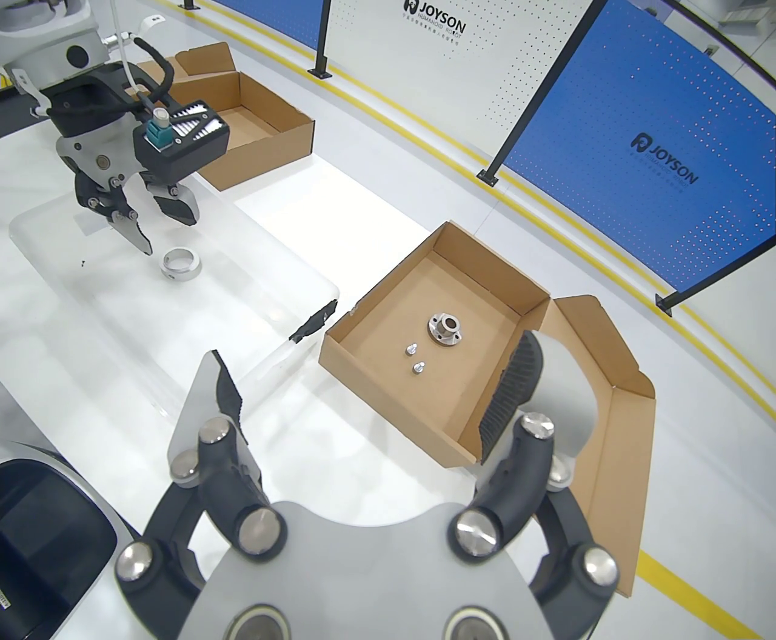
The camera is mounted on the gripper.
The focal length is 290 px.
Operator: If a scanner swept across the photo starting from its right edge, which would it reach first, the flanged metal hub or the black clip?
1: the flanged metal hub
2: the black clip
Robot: 1
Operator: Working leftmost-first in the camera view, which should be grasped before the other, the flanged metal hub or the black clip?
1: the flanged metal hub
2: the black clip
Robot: 2
